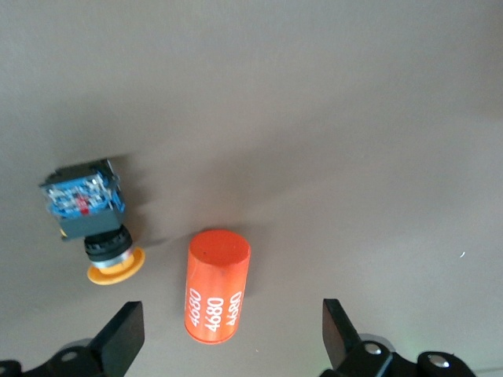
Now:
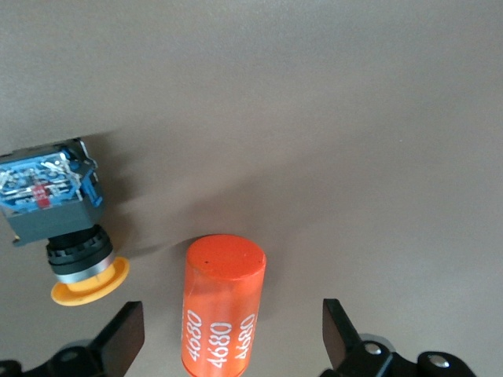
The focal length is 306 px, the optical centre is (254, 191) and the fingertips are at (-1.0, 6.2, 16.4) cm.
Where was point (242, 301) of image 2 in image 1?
[231, 283]
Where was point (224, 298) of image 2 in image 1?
[218, 280]
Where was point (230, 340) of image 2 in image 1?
[222, 311]
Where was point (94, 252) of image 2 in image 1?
[120, 245]
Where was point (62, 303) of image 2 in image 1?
[96, 282]
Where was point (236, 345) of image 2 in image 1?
[227, 315]
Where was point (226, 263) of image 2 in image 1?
[220, 254]
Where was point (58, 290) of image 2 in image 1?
[93, 273]
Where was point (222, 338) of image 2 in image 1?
[216, 310]
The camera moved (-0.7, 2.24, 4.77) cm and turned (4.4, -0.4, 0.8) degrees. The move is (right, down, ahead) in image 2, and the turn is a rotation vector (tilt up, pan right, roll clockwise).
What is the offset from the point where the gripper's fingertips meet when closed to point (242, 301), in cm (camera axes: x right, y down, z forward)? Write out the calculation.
Same point in image 1: (231, 283)
Lens distortion: small
Without the rotation = (231, 283) rotated by (-4.4, 0.4, -0.8) degrees = (234, 310)
Shift in y = 310 - 301 = 9 px, too small to triangulate
Depth ≈ 16.4 cm
Right of the camera = (x - centre x) × depth / focal length = (242 - 254) × 16.4 / 306 = -0.6 cm
Down from the camera = (y - centre y) × depth / focal length = (301 - 191) × 16.4 / 306 = 5.9 cm
Offset = (right, down, depth) - fingertips = (-0.6, 5.9, 16.4) - (-1.0, 6.2, 16.4) = (0.4, -0.3, 0.0) cm
Between the fingers? yes
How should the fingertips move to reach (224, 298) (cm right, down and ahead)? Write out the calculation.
Same point in image 1: (218, 280)
Lens distortion: small
Without the rotation = (218, 280) rotated by (-4.4, 0.4, -0.8) degrees = (221, 307)
Shift in y = 307 - 298 = 9 px, too small to triangulate
Depth ≈ 16.0 cm
Right of the camera = (x - centre x) × depth / focal length = (224 - 254) × 16.0 / 306 = -1.6 cm
Down from the camera = (y - centre y) × depth / focal length = (298 - 191) × 16.0 / 306 = 5.6 cm
Offset = (right, down, depth) - fingertips = (-1.6, 5.6, 16.0) - (-1.0, 6.2, 16.4) = (-0.6, -0.6, -0.4) cm
Between the fingers? yes
